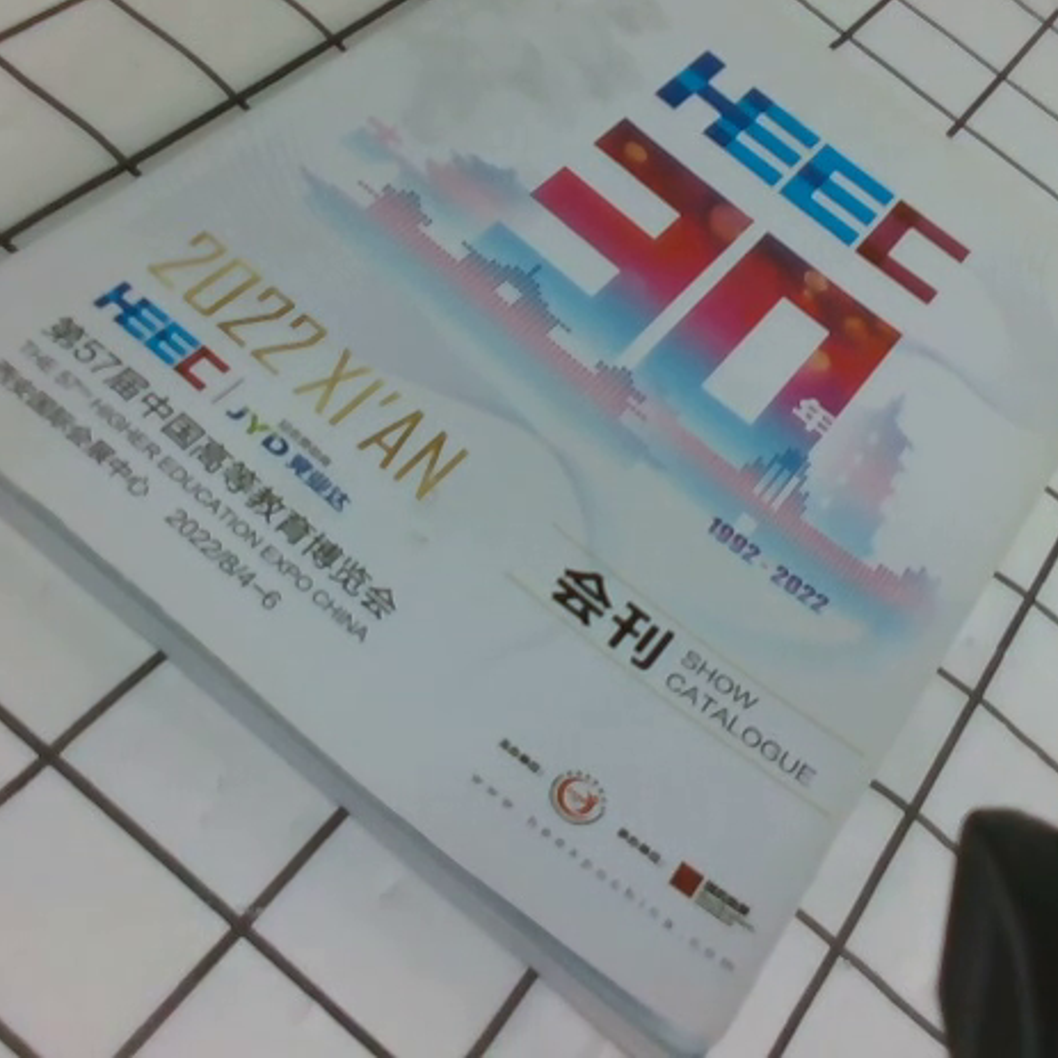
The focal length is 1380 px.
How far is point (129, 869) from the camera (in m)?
0.259
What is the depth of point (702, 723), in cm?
29.6
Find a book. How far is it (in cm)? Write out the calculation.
Position in the image: (565, 412)
Edges: (246, 116), (919, 690)
Size in the image = √((919 − 246)² + (690 − 116)²) = 885 px
Actual size ≈ 21.3 cm
Distance from the camera = focal length × actual size ÷ size in the image = 1380 × 21.3 ÷ 885 = 33.2 cm
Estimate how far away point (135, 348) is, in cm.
29.7
